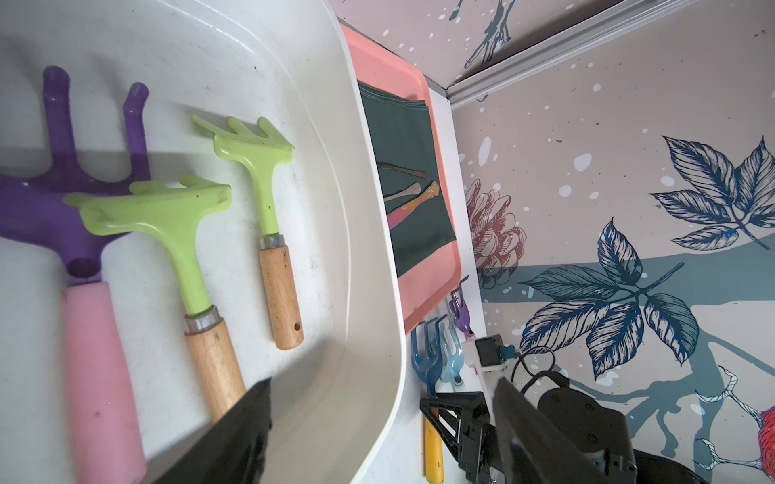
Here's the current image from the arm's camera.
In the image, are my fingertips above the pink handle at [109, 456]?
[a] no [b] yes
[b] yes
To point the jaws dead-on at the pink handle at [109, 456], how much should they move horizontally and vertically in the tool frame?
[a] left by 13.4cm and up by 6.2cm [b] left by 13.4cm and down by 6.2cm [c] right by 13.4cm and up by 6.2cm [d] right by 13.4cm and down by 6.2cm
[b] left by 13.4cm and down by 6.2cm
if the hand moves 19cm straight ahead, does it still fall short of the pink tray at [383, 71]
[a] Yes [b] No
[a] Yes
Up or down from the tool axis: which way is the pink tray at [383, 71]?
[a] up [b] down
[a] up
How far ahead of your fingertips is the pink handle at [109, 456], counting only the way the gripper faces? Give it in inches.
0.4in
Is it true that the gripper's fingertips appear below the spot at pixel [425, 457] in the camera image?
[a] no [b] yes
[a] no
